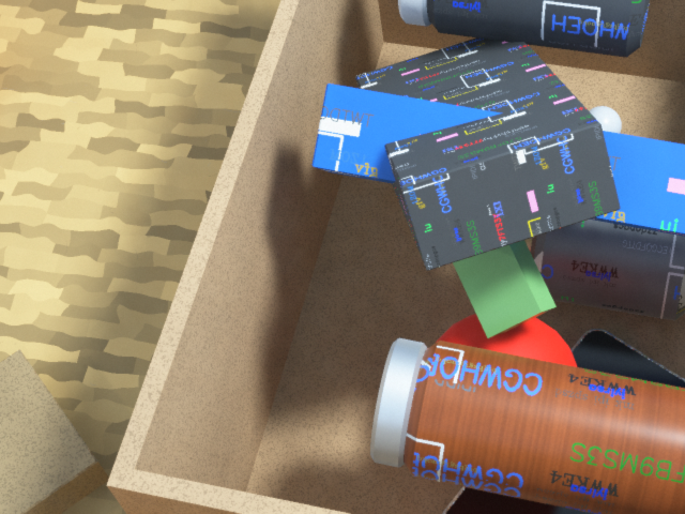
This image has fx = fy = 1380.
| the jar located at (544, 431) distance to camera (meters) | 0.580 |
| range to the block located at (504, 287) (meters) | 0.636 |
| the box located at (496, 155) observed depth (meters) | 0.576 |
| distance between the block located at (504, 287) and the box located at (496, 155) (meters) | 0.083 |
